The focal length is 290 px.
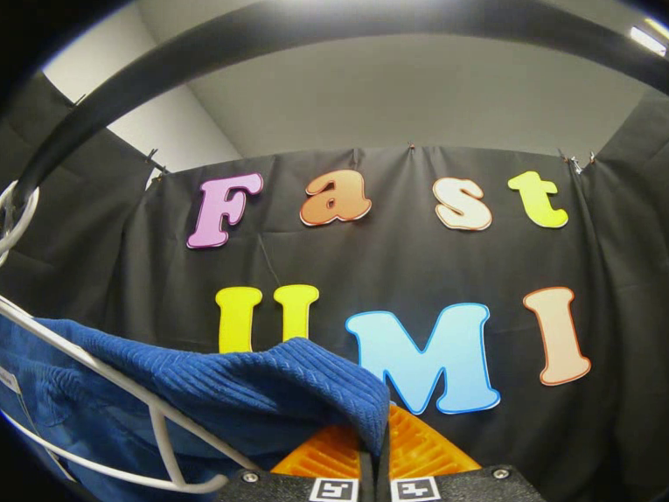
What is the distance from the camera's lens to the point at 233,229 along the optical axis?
987 mm

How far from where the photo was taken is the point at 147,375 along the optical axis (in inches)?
4.60

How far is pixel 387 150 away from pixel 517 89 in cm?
171.9

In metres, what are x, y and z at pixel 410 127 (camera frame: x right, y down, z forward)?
(0.659, -1.325, 2.311)

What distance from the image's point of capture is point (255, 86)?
1.886 meters

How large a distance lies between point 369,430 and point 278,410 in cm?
4.9

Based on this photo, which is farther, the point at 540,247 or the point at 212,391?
the point at 540,247

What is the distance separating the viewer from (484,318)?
638 millimetres

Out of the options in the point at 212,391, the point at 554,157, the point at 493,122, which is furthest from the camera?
the point at 493,122

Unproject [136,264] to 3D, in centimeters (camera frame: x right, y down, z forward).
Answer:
(-77.5, 3.7, 89.1)

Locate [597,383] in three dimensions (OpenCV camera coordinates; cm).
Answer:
(75.4, 42.6, 44.8)

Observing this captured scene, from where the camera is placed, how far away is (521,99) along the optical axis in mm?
1651

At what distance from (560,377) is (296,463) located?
31.74 inches

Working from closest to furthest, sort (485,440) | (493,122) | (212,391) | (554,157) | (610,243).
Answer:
(212,391), (485,440), (610,243), (554,157), (493,122)

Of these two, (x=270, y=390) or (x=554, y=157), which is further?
(x=554, y=157)

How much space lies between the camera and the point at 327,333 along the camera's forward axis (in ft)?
2.413

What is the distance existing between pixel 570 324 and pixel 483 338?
28.8 cm

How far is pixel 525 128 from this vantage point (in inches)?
77.21

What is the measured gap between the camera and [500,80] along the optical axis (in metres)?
1.536

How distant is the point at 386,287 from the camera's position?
763 millimetres

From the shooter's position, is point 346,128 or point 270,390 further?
point 346,128

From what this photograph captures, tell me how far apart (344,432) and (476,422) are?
0.655m

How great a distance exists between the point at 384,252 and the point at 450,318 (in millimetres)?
294
